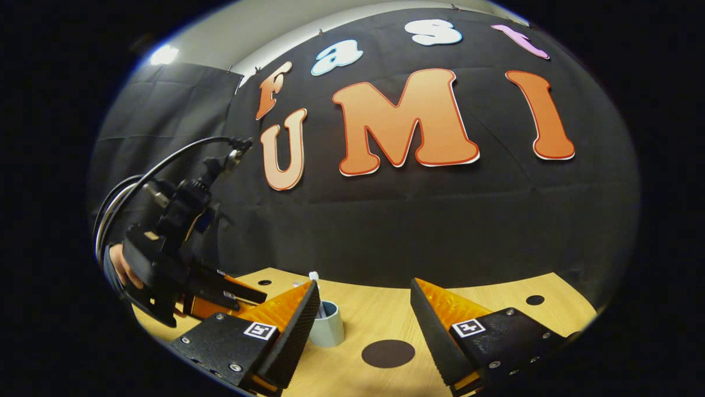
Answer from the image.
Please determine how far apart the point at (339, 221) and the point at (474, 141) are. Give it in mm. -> 420 mm
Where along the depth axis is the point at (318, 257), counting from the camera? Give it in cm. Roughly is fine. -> 59 cm
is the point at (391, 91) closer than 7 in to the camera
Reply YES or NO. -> NO
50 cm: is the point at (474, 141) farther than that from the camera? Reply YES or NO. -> NO
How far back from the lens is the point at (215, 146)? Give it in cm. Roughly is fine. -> 74 cm
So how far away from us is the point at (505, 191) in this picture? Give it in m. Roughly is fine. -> 0.31 m
